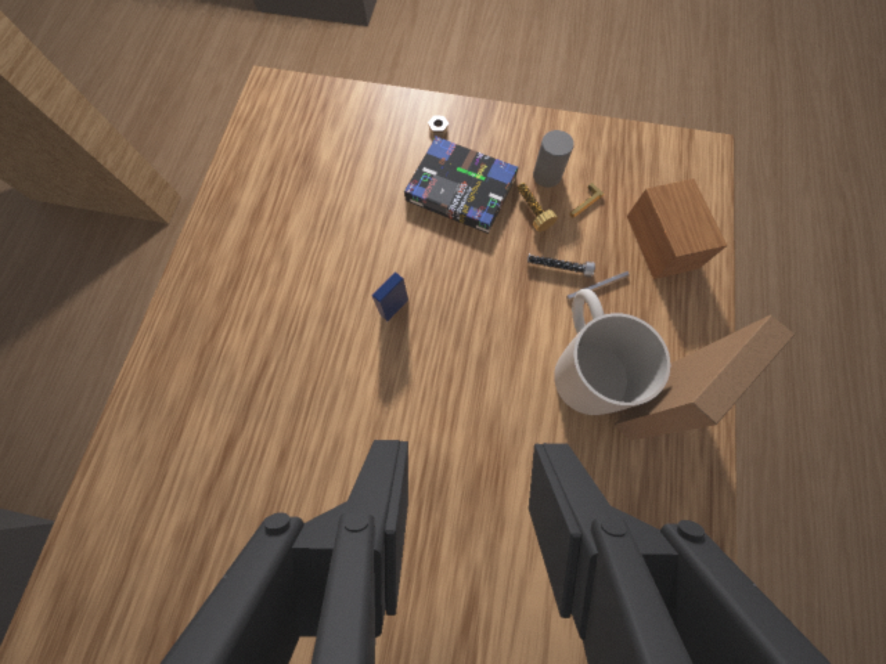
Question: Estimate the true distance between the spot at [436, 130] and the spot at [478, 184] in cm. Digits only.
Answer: 9.2

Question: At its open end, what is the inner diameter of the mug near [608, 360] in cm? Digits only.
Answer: 6.9

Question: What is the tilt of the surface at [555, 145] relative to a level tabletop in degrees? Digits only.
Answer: 1

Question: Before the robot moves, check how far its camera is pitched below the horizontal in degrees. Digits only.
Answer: 72

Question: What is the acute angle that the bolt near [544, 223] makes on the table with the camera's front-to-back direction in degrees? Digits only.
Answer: 25

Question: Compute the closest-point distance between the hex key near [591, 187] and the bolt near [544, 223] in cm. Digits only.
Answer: 2.1

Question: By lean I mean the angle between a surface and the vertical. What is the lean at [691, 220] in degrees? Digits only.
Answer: 90

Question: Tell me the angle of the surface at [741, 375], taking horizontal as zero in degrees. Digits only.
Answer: 0

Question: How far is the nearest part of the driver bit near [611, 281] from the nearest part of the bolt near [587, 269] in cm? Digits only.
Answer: 0.7

